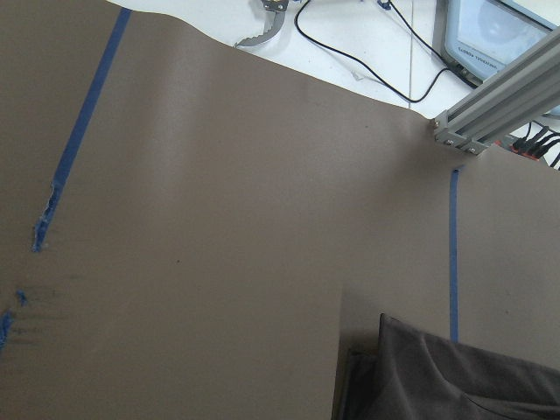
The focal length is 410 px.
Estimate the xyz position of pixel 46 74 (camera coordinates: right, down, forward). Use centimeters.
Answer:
(-20.9, -12.3, 36.2)

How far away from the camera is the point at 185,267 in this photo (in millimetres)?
351

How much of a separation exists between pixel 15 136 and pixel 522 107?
0.475m

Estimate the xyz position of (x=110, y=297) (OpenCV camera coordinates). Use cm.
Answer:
(-13.5, 6.8, 32.4)

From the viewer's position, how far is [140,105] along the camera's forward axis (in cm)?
38.3

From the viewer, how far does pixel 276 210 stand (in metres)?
0.397

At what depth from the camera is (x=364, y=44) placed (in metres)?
0.660

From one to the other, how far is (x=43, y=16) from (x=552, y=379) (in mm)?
637

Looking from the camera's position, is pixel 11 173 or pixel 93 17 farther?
pixel 93 17

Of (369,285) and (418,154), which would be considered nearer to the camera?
(369,285)

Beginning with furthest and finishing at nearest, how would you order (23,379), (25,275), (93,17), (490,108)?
(490,108) → (93,17) → (25,275) → (23,379)

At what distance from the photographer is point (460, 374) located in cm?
40.6

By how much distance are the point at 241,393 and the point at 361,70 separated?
50.7 cm

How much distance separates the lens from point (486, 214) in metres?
0.486

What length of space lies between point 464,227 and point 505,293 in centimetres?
8.6

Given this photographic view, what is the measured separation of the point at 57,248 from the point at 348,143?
0.302m

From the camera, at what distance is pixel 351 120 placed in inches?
18.20

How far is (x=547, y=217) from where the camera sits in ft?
1.706

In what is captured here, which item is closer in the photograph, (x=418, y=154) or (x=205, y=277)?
(x=205, y=277)

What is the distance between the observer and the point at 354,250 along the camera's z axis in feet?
1.352

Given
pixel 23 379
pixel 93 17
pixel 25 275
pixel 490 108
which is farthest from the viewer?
pixel 490 108

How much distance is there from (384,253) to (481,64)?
18.48 inches

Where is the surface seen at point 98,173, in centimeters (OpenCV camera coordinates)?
(-15.7, -3.3, 35.1)
